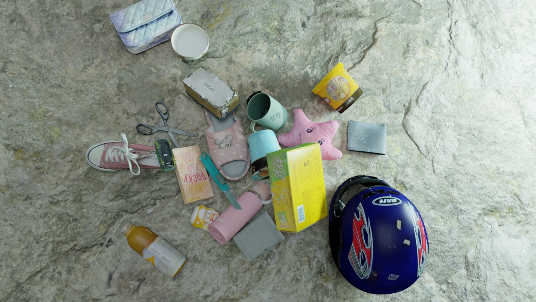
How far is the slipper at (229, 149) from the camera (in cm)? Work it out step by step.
Edge pixels: (204, 109), (240, 179)
True size parallel to the image plane ≈ 22.8 cm
Size in the image = √((240 - 204)² + (179 - 109)²) = 79 px
Focal length ≈ 380 px
Depth = focal length × true size / size in the image = 380 × 22.8 / 79 = 109.7 cm
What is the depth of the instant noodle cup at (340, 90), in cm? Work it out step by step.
Edge pixels: (343, 64), (314, 93)
True size parallel to the image plane ≈ 12.3 cm
Size in the image = √((343 - 314)² + (93 - 64)²) = 41 px
Depth = focal length × true size / size in the image = 380 × 12.3 / 41 = 114.0 cm
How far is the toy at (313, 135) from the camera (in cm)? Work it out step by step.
Edge pixels: (278, 135), (341, 157)
True size parallel to the image plane ≈ 19.4 cm
Size in the image = √((341 - 278)² + (157 - 135)²) = 67 px
Depth = focal length × true size / size in the image = 380 × 19.4 / 67 = 110.0 cm
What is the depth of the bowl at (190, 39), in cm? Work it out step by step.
Edge pixels: (170, 41), (209, 41)
True size parallel to the image plane ≈ 11.7 cm
Size in the image = 209 - 170 = 39 px
Depth = focal length × true size / size in the image = 380 × 11.7 / 39 = 114.0 cm
